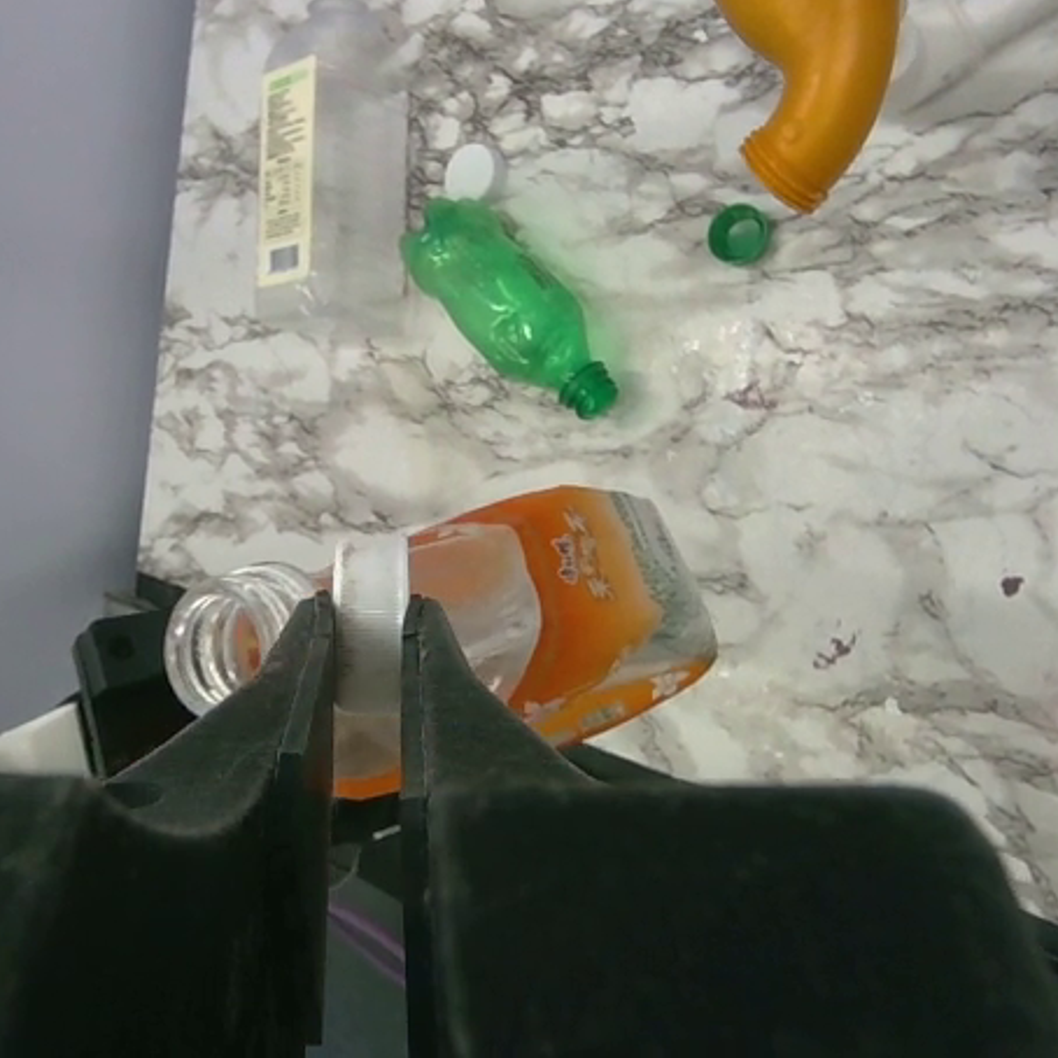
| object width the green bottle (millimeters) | 57 |
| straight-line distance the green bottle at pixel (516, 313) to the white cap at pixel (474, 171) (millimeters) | 126 |
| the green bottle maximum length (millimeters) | 157 |
